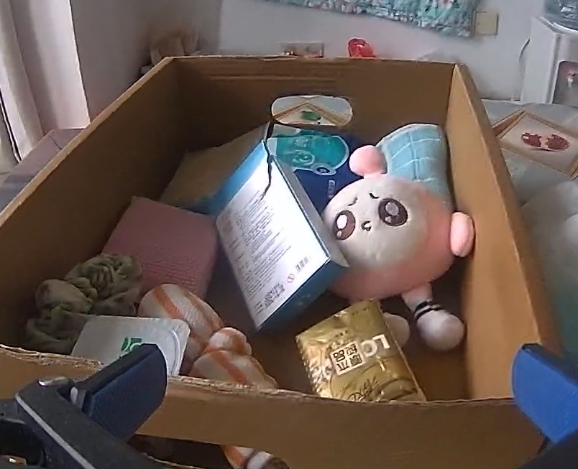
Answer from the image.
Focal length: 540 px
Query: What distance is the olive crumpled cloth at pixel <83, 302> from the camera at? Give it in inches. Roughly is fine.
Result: 11 inches
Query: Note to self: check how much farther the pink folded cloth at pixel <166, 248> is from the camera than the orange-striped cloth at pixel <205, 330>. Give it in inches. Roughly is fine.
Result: 3 inches
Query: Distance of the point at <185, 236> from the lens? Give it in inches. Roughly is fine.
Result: 14 inches
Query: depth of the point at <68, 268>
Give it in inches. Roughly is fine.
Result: 13 inches
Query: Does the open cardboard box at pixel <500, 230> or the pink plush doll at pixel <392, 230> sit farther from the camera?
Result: the pink plush doll
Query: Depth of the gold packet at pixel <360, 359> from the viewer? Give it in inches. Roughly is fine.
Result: 10 inches
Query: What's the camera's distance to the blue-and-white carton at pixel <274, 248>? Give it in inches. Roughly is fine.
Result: 13 inches
